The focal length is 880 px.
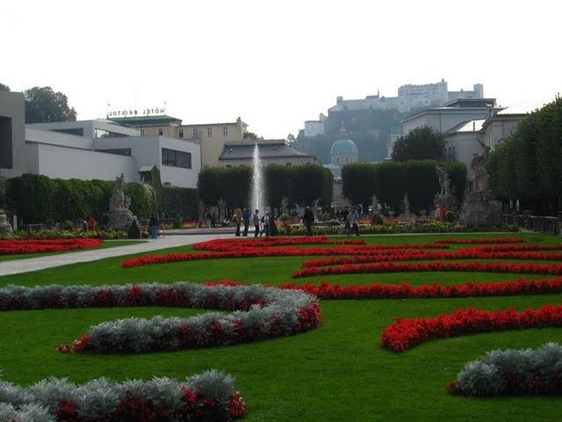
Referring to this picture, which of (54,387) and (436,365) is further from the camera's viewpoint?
(436,365)

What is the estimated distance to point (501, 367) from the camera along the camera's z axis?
8188 millimetres

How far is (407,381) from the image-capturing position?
343 inches

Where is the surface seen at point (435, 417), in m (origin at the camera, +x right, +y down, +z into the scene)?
(1.30, 1.72, 7.35)

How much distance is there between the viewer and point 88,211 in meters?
64.4

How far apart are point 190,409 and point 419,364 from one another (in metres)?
3.22

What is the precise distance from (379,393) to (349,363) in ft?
4.82

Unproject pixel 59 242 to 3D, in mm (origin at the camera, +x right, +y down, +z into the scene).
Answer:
(-9606, 1350, 38031)

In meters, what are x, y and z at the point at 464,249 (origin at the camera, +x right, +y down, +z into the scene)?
(5.76, 1.20, 27.62)

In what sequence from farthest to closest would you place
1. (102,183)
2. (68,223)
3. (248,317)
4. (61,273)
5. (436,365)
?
(102,183), (68,223), (61,273), (248,317), (436,365)

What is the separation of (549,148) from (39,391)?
1800 inches

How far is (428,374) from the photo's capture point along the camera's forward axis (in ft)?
29.7

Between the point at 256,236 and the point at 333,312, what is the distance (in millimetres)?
30656

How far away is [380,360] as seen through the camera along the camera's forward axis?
32.1 ft

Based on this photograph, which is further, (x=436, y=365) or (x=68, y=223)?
(x=68, y=223)

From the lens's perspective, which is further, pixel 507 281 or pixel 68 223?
pixel 68 223

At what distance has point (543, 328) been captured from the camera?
11.6 meters

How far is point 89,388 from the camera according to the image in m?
7.20

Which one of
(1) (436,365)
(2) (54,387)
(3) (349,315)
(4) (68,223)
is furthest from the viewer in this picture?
(4) (68,223)

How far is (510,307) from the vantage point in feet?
43.6

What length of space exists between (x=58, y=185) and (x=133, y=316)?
160ft

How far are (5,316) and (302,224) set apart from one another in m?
41.5

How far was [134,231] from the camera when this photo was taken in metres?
45.3
